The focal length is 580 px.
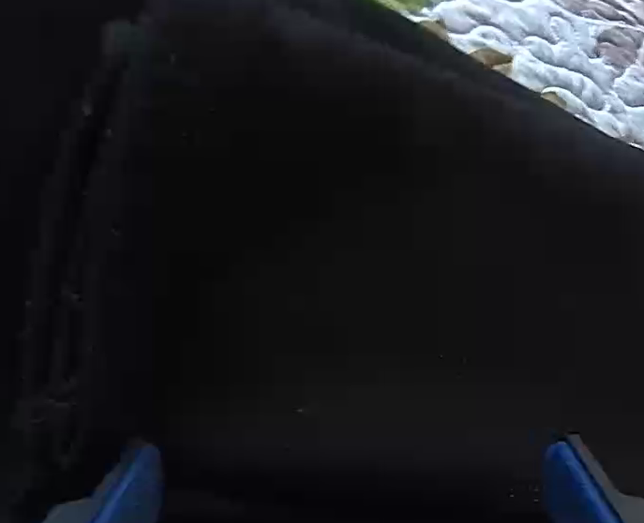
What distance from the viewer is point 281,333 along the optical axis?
0.123m

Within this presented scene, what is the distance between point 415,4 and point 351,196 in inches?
5.11

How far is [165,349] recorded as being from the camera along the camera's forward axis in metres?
0.113

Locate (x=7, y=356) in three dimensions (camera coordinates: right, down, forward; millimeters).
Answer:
(-66, 19, 106)

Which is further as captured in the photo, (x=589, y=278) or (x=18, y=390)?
(x=589, y=278)

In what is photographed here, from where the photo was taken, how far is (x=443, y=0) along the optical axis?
0.229 meters

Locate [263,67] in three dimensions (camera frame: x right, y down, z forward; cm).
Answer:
(-1.3, -4.4, 12.5)

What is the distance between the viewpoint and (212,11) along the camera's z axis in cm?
11.9

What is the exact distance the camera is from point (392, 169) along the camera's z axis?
139 millimetres

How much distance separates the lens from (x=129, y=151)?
11.1 cm

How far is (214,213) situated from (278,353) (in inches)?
1.30

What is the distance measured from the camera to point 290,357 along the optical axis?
0.123 m

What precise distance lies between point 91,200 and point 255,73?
1.78 inches

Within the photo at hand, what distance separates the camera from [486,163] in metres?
0.151

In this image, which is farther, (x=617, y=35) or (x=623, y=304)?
(x=617, y=35)

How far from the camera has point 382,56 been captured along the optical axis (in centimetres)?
14.2

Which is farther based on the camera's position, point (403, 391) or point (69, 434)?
point (403, 391)

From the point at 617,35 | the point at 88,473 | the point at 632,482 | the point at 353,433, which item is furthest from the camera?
the point at 617,35

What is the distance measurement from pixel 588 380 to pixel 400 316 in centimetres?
6.5

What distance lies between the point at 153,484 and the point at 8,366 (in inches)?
1.53

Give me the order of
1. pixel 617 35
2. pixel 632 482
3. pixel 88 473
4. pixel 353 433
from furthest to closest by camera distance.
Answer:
pixel 617 35 > pixel 632 482 > pixel 353 433 > pixel 88 473

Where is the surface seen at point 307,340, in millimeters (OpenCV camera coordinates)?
(-3, 17, 125)

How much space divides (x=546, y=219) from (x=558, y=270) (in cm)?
1.5
